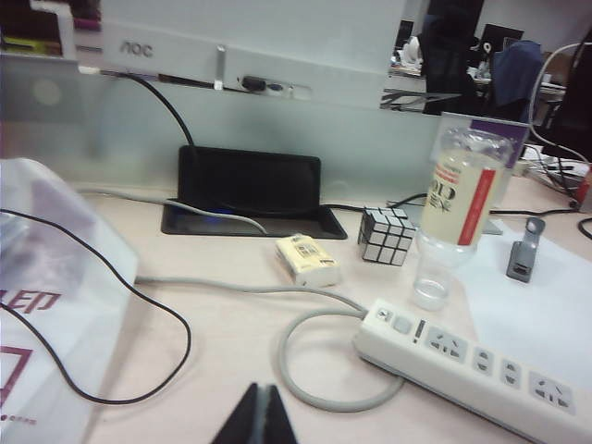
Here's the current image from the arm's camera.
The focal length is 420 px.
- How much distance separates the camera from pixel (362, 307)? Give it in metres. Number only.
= 0.456
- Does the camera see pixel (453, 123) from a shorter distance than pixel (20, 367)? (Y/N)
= N
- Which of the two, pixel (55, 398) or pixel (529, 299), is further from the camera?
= pixel (529, 299)
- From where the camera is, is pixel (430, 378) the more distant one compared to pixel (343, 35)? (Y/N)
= N
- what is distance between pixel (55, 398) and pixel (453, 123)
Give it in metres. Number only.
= 0.683
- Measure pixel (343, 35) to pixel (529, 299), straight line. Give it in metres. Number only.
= 0.534
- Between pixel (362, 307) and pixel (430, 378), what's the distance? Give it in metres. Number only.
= 0.114
